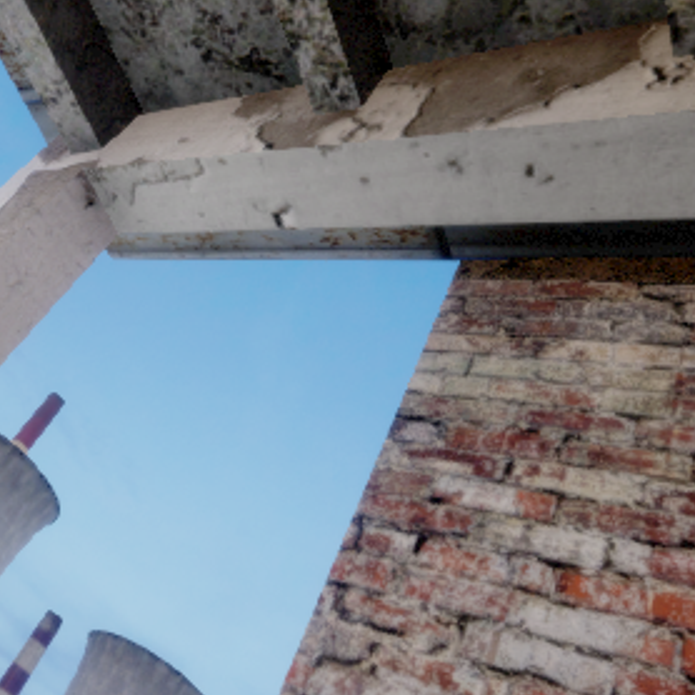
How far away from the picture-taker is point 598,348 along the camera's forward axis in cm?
249

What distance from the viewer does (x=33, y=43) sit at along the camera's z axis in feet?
8.37

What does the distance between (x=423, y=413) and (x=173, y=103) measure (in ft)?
4.89

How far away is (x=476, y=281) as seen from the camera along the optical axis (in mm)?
2865

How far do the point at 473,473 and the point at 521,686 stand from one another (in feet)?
1.81

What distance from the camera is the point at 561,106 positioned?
2046 millimetres

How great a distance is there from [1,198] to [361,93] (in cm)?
140

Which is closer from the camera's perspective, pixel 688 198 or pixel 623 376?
pixel 688 198

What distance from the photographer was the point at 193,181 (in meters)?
2.58

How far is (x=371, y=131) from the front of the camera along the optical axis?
226cm

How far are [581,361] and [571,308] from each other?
23 cm

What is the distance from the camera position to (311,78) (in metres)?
2.37

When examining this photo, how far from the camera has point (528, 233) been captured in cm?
278

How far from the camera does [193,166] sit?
2.53 metres

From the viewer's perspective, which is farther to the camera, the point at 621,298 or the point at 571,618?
the point at 621,298

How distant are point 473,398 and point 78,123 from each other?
5.49 feet

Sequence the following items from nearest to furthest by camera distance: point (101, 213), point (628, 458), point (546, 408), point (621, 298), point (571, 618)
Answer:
1. point (571, 618)
2. point (628, 458)
3. point (546, 408)
4. point (621, 298)
5. point (101, 213)

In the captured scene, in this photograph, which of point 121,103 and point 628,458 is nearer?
point 628,458

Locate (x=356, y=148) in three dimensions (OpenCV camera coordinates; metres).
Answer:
(0.02, -0.58, 2.26)

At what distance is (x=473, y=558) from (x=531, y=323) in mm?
831

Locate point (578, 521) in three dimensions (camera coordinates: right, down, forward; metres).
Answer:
(0.53, 0.39, 2.11)

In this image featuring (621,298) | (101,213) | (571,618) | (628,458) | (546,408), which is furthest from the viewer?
(101,213)

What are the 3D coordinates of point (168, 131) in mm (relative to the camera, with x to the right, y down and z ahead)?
(-648, -787, 2745)
